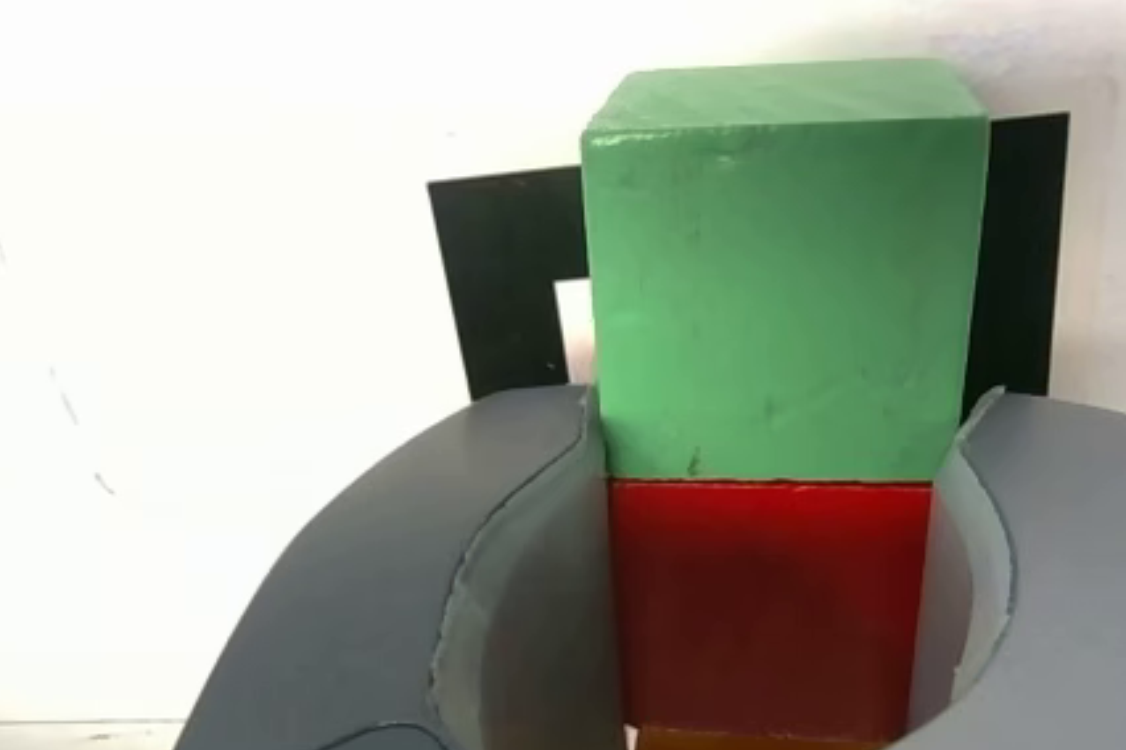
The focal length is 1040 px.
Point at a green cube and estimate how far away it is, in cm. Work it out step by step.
Pixel: (781, 212)
Edges: (590, 270), (974, 270)
Size in pixels = 974 - 590 = 384 px
Physical size ≈ 3.8 cm
Distance = focal length · physical size / size in pixels = 1040 · 3.8 / 384 = 10.3 cm
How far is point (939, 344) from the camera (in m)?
0.102
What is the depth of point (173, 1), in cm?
15.5
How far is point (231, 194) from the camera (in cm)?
16.9
